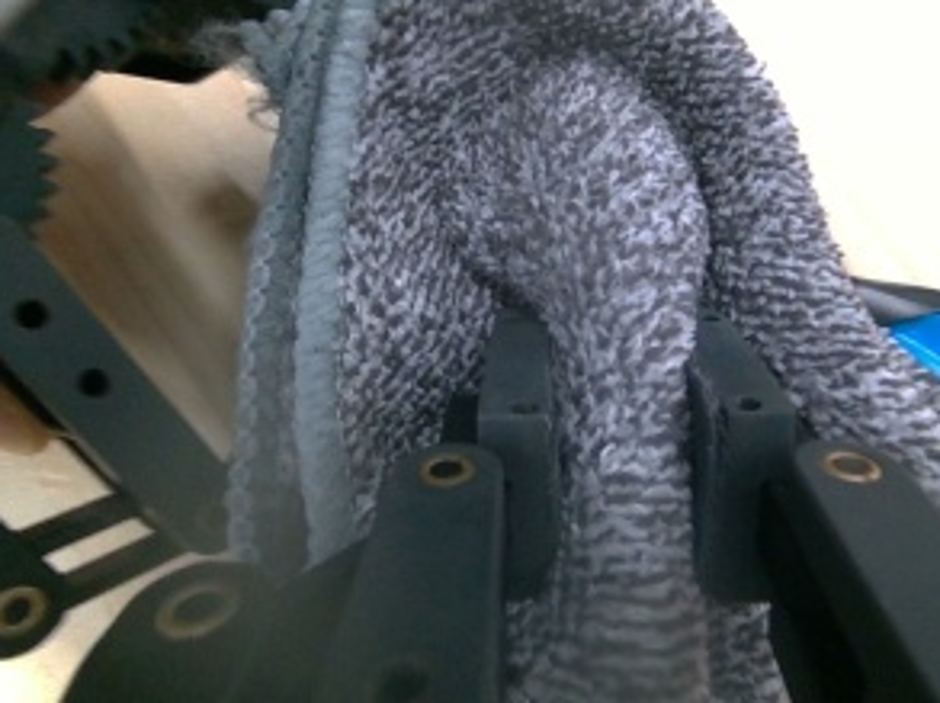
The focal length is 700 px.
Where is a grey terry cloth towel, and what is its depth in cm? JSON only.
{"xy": [537, 158], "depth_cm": 8.5}
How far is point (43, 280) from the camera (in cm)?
7.9
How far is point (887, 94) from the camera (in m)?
0.185
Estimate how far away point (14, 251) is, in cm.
7.7
